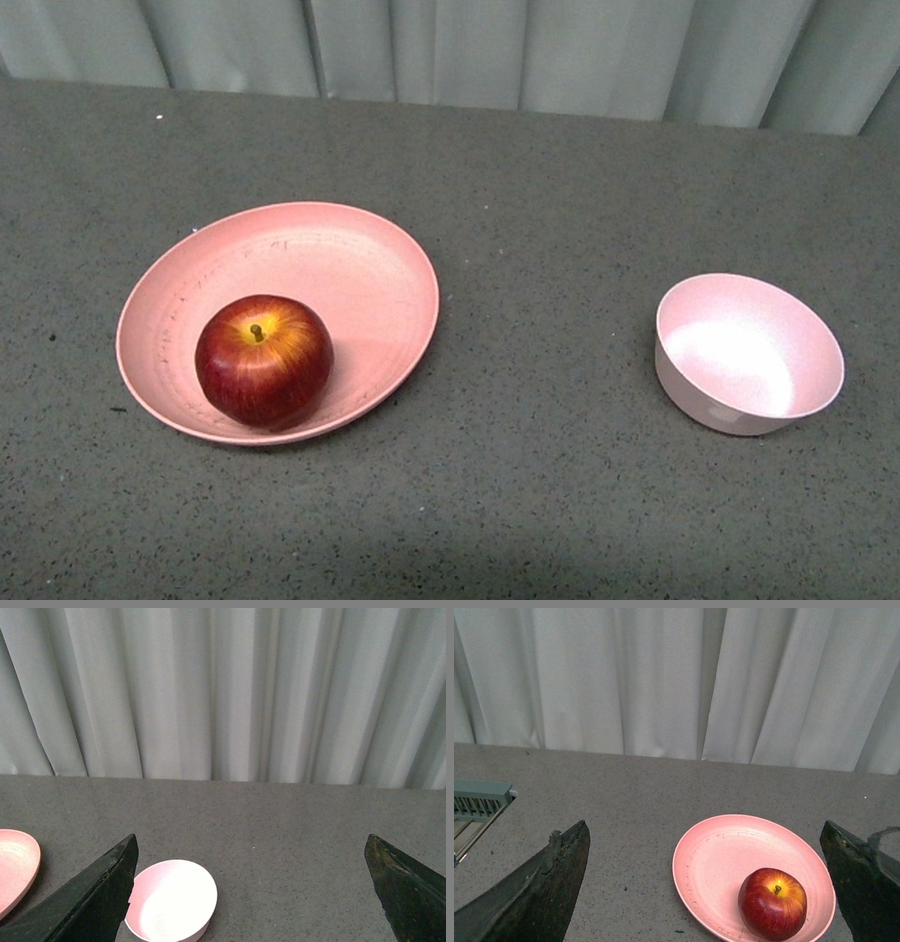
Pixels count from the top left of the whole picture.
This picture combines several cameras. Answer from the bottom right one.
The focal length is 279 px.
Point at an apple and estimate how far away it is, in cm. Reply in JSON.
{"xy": [773, 903], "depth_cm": 30.3}
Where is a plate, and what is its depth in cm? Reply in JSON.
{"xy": [719, 858], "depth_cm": 43.8}
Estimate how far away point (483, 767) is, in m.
0.63
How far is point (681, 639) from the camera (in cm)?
55.8
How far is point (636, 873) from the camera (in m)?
0.41
